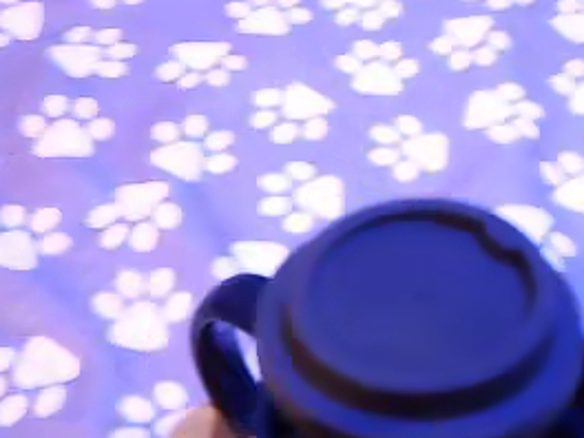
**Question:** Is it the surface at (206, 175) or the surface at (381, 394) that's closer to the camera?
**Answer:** The surface at (381, 394).

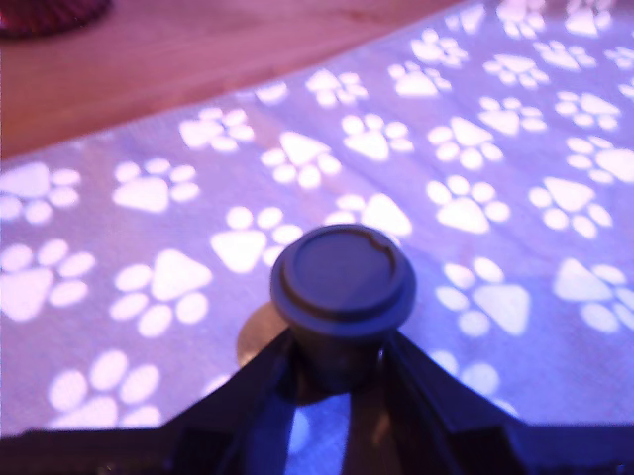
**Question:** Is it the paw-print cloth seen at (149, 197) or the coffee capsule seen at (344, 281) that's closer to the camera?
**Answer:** The coffee capsule.

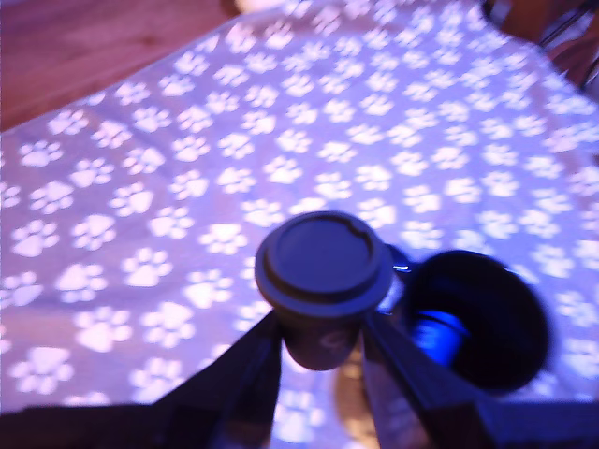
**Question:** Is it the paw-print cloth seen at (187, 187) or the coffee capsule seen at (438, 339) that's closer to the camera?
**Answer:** The coffee capsule.

